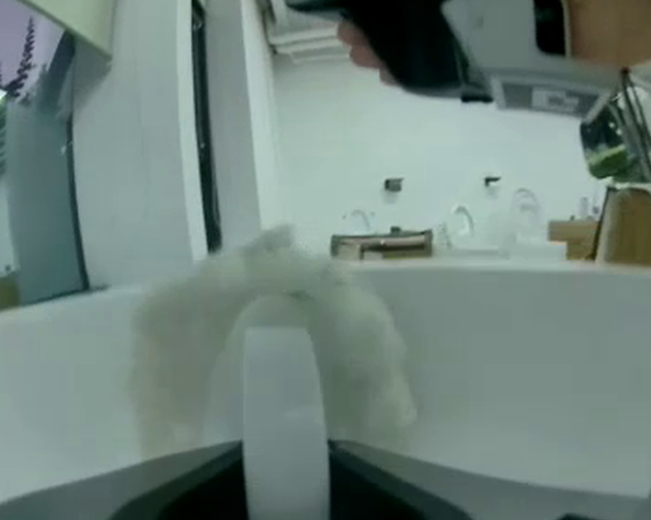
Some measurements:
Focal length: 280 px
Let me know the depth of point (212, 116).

1406 millimeters, roughly.

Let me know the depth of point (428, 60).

145 millimeters, roughly.

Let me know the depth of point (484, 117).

2827 millimeters, roughly.

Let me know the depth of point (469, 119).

2834 millimeters, roughly.

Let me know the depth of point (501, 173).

2844 millimeters, roughly.

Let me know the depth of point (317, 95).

2808 millimeters, roughly.

